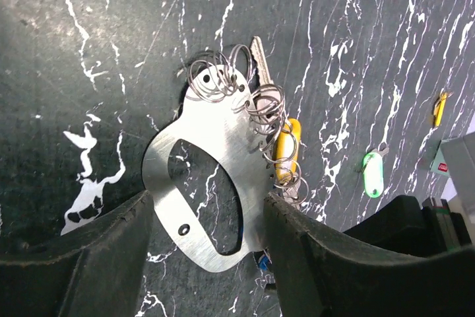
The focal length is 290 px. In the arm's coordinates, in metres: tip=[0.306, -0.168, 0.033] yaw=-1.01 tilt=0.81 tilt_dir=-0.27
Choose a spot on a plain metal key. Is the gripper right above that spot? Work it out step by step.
Plain metal key: at (259, 56)
Where the gripper would land: (186, 182)
Error right in the image ≈ 0.051 m
Error up in the image ≈ 0.067 m
Image right, in the arm's axes = (cos(yaw), sin(yaw)) = (cos(-1.01), sin(-1.01)) = (0.532, -0.847)
Image up, in the arm's axes = (-sin(yaw), cos(yaw)) = (0.847, 0.532)
Move = error right × image right + error up × image up = 0.051 × (0.532, -0.847) + 0.067 × (0.847, 0.532) = (0.084, -0.008) m
Target = tip + move = (0.306, -0.168) + (0.084, -0.008) = (0.390, -0.176) m
Length of the move = √(0.084² + (-0.008)²) = 0.084 m
Lined up (within 0.02 m)? 0.084 ≥ 0.02, so no
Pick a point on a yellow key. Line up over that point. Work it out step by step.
Yellow key: at (286, 148)
Where the gripper would land: (186, 182)
Error right in the image ≈ 0.081 m
Error up in the image ≈ 0.006 m
Image right, in the arm's axes = (cos(yaw), sin(yaw)) = (cos(-1.01), sin(-1.01)) = (0.532, -0.847)
Image up, in the arm's axes = (-sin(yaw), cos(yaw)) = (0.847, 0.532)
Move = error right × image right + error up × image up = 0.081 × (0.532, -0.847) + 0.006 × (0.847, 0.532) = (0.048, -0.065) m
Target = tip + move = (0.306, -0.168) + (0.048, -0.065) = (0.354, -0.233) m
Length of the move = √(0.048² + (-0.065)²) = 0.081 m
Lined up already (within 0.02 m)? 0.081 ≥ 0.02, so no
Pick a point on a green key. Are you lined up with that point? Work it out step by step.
Green key: at (372, 172)
Where the gripper would land: (186, 182)
Error right in the image ≈ 0.220 m
Error up in the image ≈ -0.048 m (measured parallel to the ground, though from here the point appears above the landing spot)
Image right, in the arm's axes = (cos(yaw), sin(yaw)) = (cos(-1.01), sin(-1.01)) = (0.532, -0.847)
Image up, in the arm's axes = (-sin(yaw), cos(yaw)) = (0.847, 0.532)
Move = error right × image right + error up × image up = 0.220 × (0.532, -0.847) + (-0.048) × (0.847, 0.532) = (0.076, -0.212) m
Target = tip + move = (0.306, -0.168) + (0.076, -0.212) = (0.382, -0.380) m
Length of the move = √(0.076² + (-0.212)²) = 0.225 m
Lined up (within 0.02 m)? 0.225 ≥ 0.02, so no
